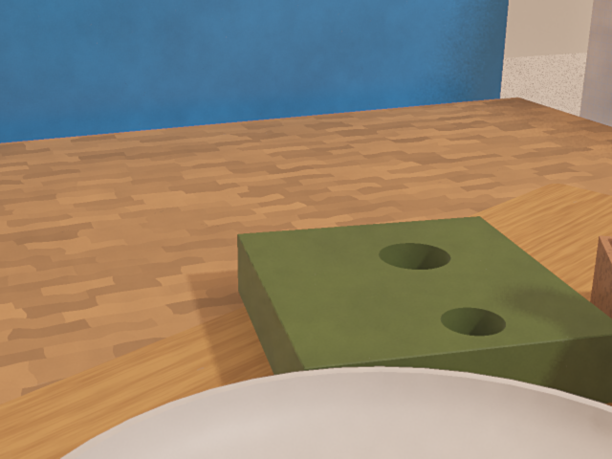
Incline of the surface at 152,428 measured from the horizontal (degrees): 82
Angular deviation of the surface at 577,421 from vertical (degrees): 14
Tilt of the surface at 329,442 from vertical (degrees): 60
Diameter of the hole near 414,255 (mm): 36
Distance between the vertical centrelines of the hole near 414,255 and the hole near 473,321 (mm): 76
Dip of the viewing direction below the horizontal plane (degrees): 20
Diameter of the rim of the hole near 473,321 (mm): 28
